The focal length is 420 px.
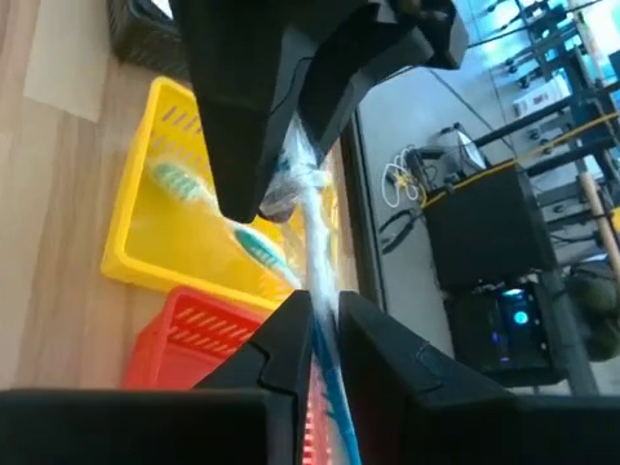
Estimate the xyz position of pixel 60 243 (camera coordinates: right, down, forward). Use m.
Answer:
(-0.133, 0.006, 0.216)

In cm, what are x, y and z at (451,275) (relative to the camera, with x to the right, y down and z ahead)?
(77.7, 23.9, 234.1)

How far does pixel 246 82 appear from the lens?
0.116 m

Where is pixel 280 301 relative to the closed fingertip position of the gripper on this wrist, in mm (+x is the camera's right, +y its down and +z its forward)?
(-24, 23, 147)

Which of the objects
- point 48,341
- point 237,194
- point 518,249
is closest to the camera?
point 237,194

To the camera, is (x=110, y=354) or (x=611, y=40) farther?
(x=611, y=40)

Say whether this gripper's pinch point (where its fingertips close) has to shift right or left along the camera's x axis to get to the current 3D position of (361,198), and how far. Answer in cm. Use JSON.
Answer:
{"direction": "right", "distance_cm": 4.6}

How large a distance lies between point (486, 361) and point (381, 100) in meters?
1.634

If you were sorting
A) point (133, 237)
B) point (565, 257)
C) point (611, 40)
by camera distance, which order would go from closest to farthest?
point (133, 237) < point (565, 257) < point (611, 40)

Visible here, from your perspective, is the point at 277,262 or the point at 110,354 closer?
the point at 110,354

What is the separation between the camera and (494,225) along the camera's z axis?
7.223 feet

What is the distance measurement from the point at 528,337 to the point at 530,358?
0.333ft

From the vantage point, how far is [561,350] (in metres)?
2.079

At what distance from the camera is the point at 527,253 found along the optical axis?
2.094 metres

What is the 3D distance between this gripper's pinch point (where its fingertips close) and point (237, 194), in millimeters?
47

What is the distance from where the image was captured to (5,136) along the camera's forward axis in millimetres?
212

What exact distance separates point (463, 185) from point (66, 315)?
2337 mm

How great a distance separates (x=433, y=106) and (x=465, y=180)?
47.44 inches

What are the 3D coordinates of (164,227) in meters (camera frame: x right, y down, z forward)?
(-0.093, -0.003, 0.264)

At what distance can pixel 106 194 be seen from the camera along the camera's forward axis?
0.799 feet

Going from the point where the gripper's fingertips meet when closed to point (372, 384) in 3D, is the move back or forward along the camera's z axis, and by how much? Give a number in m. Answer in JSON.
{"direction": "back", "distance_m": 0.031}

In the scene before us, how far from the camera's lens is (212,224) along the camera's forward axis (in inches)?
10.83

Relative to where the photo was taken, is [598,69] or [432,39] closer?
[432,39]

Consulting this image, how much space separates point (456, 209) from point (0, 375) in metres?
2.357

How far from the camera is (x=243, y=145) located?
122 millimetres

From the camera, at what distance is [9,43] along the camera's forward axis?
8.95 inches

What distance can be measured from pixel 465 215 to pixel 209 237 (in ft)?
7.247
